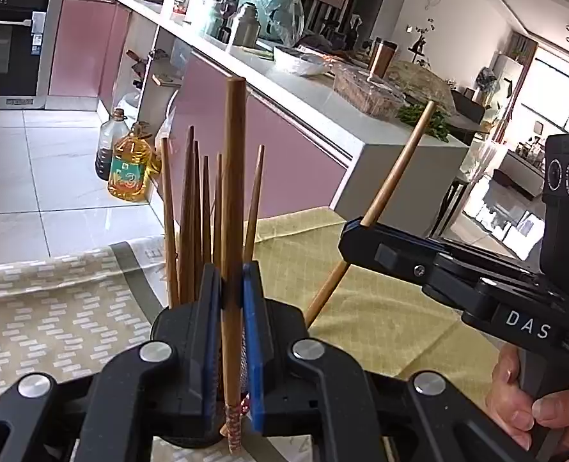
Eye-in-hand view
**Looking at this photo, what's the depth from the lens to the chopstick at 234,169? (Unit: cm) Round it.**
11 cm

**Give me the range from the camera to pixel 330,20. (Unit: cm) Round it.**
349 cm

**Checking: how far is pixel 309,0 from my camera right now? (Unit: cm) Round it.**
323 cm

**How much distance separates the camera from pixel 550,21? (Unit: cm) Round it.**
408 cm

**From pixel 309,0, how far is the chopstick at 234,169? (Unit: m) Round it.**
3.77 m

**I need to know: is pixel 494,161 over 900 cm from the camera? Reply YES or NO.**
NO

